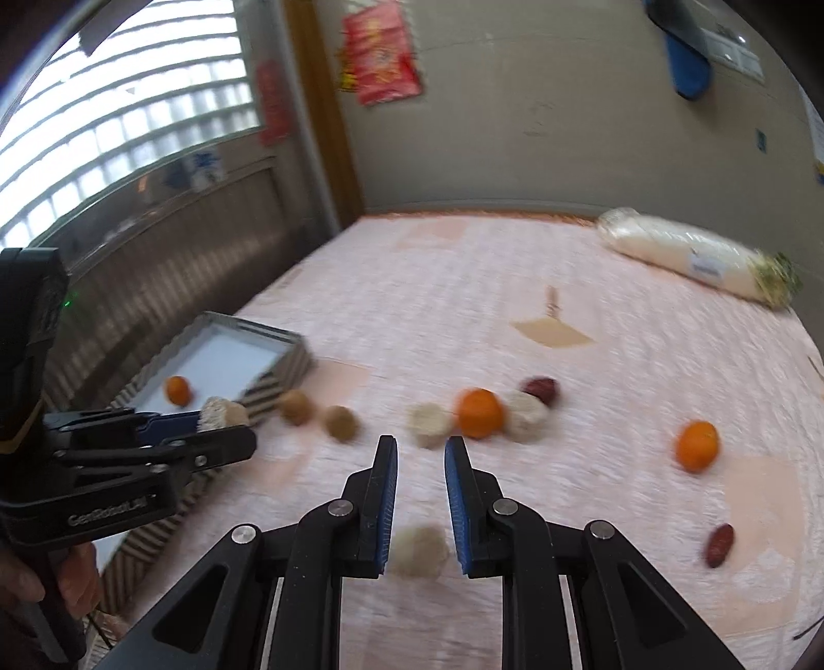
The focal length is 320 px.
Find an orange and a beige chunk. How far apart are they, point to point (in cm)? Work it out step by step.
Orange: at (479, 410), depth ≈ 19.6 cm
Beige chunk: at (418, 552), depth ≈ 15.6 cm
Difference across the image ≈ 8.5 cm
Depth difference = 19.6 - 15.6 = 4.0 cm
Total distance = √(difference across the image² + depth difference²) = √(8.5² + 4.0²) = 9.4 cm
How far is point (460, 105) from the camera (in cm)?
52.0
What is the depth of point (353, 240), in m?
0.556
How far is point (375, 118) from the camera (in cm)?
60.6
